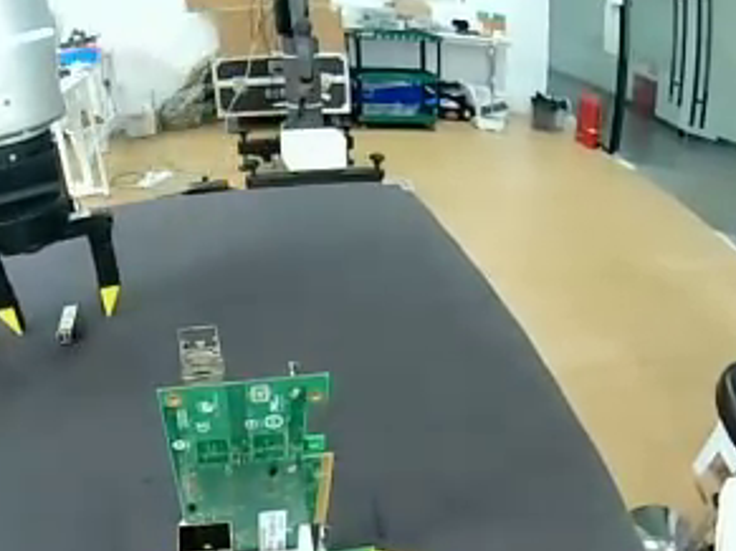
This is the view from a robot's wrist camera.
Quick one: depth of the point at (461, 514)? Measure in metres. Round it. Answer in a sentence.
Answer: The camera sees the point at (461, 514) at a depth of 0.31 metres.
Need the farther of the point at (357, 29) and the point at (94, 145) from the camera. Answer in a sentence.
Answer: Of the point at (357, 29) and the point at (94, 145), the camera is farther from the point at (357, 29).
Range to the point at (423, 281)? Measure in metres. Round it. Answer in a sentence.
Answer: The point at (423, 281) lies at roughly 0.55 metres from the camera.
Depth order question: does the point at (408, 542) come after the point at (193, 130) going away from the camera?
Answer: no
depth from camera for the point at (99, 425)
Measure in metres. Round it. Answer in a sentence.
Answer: The camera is separated from the point at (99, 425) by 0.34 metres.
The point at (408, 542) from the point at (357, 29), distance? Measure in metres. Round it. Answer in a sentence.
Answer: The direct distance between the point at (408, 542) and the point at (357, 29) works out to 3.88 metres.
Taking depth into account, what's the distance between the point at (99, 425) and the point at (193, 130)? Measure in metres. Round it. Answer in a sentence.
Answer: Taking depth into account, the point at (99, 425) and the point at (193, 130) are 3.72 metres apart.
